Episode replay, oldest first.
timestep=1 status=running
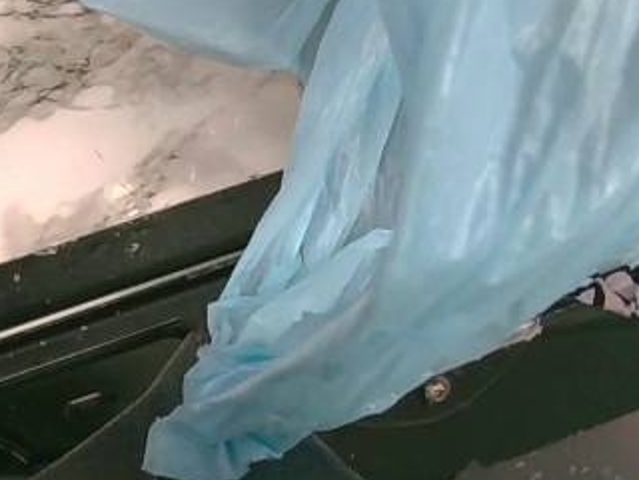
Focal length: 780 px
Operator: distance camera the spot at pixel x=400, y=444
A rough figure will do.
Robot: About 0.33 meters
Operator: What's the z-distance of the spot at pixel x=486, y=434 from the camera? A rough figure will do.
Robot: About 0.34 meters
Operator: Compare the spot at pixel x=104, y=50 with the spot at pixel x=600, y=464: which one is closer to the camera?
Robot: The spot at pixel x=104, y=50
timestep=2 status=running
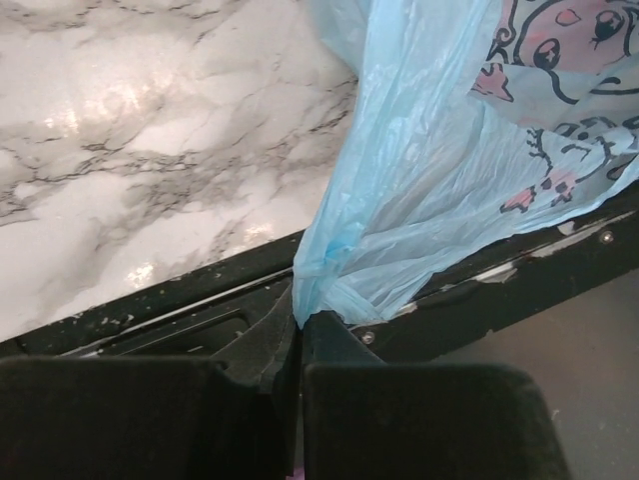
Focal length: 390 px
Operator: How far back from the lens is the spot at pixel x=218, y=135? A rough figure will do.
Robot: About 0.27 meters
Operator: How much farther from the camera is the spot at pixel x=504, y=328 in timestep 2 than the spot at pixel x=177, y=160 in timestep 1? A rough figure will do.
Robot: 0.09 meters
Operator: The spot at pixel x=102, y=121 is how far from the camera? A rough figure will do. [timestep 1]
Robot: About 0.26 meters
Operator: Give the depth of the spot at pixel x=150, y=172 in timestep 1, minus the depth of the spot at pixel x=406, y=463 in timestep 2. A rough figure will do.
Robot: 0.24 meters
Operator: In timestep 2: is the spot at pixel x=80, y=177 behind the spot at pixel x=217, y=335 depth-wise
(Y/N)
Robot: N
